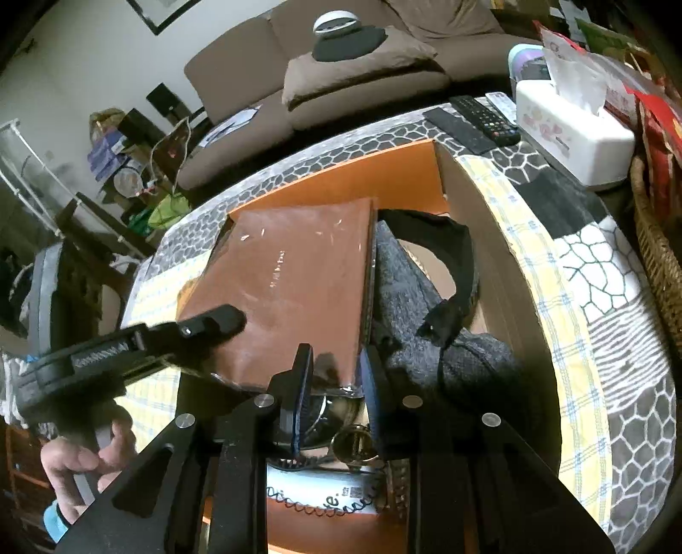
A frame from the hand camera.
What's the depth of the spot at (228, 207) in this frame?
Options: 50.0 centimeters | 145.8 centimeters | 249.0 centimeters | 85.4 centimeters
50.0 centimeters
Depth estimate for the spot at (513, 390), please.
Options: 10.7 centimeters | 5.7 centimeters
10.7 centimeters
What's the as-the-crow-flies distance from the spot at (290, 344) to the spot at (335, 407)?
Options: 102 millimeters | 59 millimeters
59 millimeters
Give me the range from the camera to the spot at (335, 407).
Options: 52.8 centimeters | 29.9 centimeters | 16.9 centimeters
16.9 centimeters
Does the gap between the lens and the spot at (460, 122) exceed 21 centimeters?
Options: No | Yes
Yes
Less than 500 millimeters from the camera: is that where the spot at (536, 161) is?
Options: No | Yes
Yes
